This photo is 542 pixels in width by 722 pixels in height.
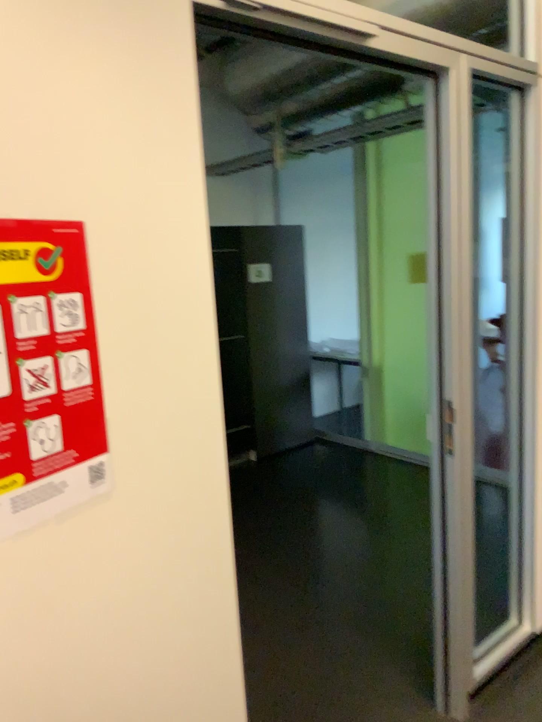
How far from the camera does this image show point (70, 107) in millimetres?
861

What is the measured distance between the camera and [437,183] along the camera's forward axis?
1.74m

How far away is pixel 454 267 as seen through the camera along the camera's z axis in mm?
1783

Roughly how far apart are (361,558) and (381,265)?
7.63 ft

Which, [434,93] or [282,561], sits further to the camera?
[282,561]

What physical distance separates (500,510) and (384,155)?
3.18m

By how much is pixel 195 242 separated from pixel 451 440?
3.81 feet

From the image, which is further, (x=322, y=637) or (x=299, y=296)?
(x=299, y=296)

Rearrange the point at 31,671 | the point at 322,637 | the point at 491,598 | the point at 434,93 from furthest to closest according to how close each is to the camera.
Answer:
the point at 322,637, the point at 491,598, the point at 434,93, the point at 31,671

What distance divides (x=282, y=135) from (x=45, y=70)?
3526mm

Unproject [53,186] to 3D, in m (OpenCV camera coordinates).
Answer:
(-0.31, -0.24, 0.85)

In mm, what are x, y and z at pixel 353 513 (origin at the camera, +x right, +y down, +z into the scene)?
(529, 1021, 3799)

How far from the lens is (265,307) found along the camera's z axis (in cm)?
469

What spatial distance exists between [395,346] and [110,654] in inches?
156

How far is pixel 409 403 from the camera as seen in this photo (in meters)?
4.67

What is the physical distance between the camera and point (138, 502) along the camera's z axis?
101 centimetres

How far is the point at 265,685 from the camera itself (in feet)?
7.36

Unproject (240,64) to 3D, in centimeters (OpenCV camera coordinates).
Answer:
(-17, -164, 339)

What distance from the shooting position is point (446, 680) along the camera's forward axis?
78.7 inches

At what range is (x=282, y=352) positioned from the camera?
4.84 m

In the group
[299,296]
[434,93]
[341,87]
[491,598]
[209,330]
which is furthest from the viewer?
[299,296]

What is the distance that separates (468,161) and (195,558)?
1395mm

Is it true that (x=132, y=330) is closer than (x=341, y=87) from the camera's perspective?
Yes
